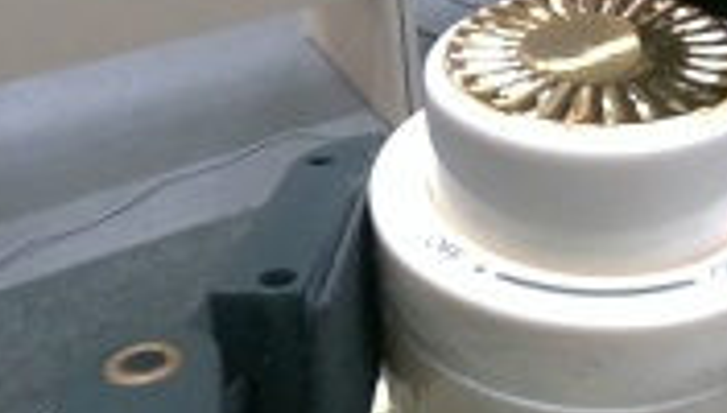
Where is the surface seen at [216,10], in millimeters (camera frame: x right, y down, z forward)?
(-238, -328, 1529)

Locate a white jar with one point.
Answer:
(596, 324)

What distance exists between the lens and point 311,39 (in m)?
2.19

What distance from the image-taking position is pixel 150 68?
2.17m

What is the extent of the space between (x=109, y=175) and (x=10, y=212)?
181mm

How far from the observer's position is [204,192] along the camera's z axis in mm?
1755

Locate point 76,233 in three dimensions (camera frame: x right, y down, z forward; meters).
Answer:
(-0.498, 0.043, 1.699)

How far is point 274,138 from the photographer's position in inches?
73.85

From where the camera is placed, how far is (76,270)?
1610 mm

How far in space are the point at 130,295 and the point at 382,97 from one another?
0.63 m

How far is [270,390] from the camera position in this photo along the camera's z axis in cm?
7.6

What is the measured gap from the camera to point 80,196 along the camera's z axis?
1.79 meters

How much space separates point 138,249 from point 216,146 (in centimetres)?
32.5

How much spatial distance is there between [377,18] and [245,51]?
1.876 feet

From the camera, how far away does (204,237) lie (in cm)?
164.2
